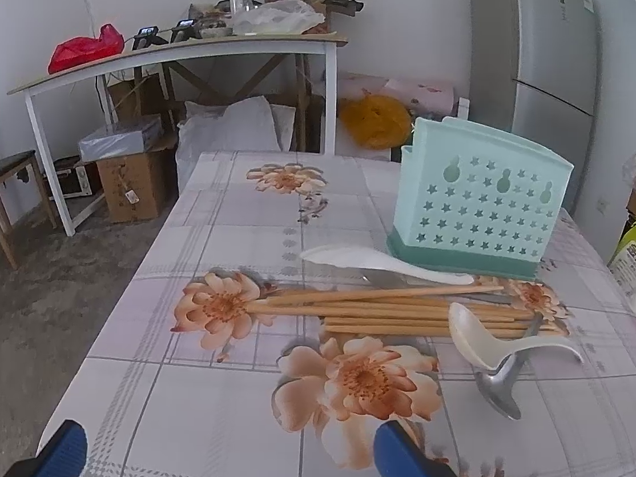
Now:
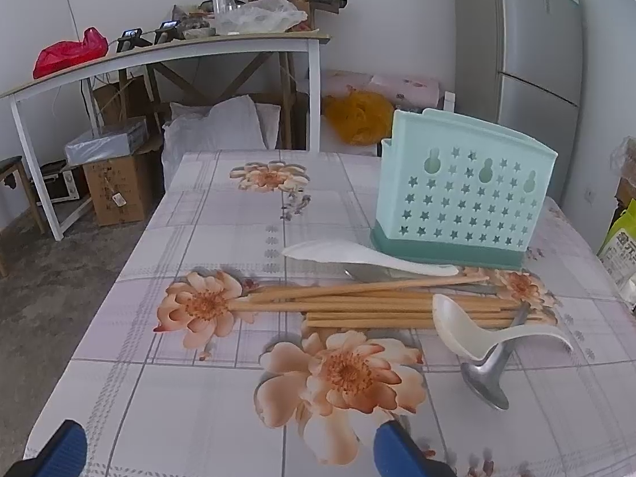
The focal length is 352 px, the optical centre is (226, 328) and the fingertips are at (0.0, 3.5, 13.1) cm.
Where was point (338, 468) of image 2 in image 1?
[354, 473]
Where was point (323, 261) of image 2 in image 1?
[342, 266]
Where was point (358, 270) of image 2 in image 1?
[376, 276]
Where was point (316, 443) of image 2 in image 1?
[333, 448]
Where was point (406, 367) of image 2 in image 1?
[422, 374]
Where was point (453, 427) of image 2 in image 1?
[467, 435]
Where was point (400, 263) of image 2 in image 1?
[417, 270]
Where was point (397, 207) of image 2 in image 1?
[416, 214]
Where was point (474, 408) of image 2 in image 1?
[487, 417]
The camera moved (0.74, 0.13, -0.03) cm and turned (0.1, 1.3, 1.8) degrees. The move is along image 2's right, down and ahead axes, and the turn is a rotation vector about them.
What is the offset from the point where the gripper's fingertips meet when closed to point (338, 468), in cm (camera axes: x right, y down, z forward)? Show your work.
In image 1: (354, 473)
Lens distortion: too large to triangulate
Depth ≈ 17.1 cm
Right of the camera ≈ 6.0 cm
Down from the camera ≈ 7.5 cm
From the fingertips = (right, down, depth) - fingertips = (6.0, 7.5, 17.1) - (0.0, 3.5, 13.1) = (6.0, 4.0, 4.0) cm
Would the fingertips close on that exact spot? no
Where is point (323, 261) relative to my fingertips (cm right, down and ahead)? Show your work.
In image 1: (342, 266)
Lens distortion: small
Without the rotation = (342, 266) rotated by (-0.1, -1.3, -1.8) degrees = (331, 264)
Parallax in x = 331 - 323 = 8 px, too small to triangulate
Depth ≈ 28.2 cm
Right of the camera ≈ 8.2 cm
Down from the camera ≈ -5.6 cm
From the fingertips = (right, down, depth) - fingertips = (8.2, -5.6, 28.2) - (0.0, 3.5, 13.1) = (8.2, -9.1, 15.1) cm
Would the fingertips close on that exact spot? no
